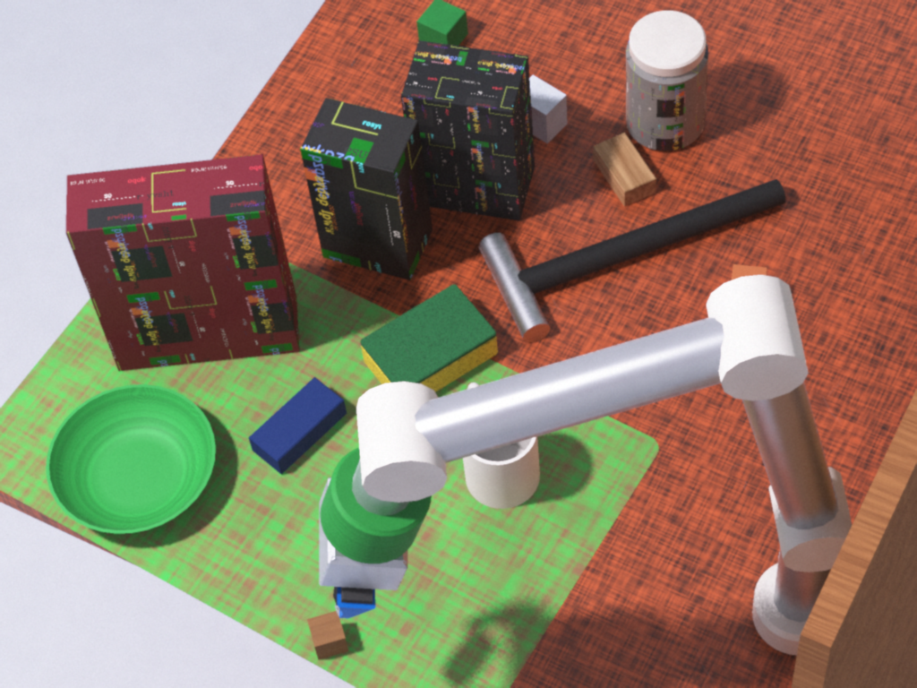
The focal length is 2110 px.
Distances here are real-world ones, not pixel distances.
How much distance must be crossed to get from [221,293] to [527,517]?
0.332 m

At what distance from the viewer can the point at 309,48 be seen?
2138 millimetres

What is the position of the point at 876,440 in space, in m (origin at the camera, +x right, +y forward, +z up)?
(0.366, 1.853, -0.084)

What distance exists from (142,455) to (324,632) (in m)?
0.257

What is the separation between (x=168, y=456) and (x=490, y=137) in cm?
40.6

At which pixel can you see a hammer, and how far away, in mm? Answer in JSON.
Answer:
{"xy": [611, 252], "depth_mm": 1950}

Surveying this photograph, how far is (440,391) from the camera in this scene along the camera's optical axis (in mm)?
1909

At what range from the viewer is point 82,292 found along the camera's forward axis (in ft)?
9.960

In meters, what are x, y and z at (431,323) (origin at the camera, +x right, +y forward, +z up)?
(-0.025, 1.906, 0.018)

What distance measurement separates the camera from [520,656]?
1.765m

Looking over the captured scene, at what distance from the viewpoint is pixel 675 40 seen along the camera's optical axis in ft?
6.392

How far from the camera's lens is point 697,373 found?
1.384 meters

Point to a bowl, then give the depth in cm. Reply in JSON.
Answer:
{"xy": [130, 459], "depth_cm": 188.8}

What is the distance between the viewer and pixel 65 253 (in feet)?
10.088

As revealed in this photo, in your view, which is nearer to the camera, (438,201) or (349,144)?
(349,144)

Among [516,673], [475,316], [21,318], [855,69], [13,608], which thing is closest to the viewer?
[516,673]

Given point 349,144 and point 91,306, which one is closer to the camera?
point 349,144

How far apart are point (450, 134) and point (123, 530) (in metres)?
0.460

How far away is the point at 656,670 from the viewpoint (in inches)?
68.91
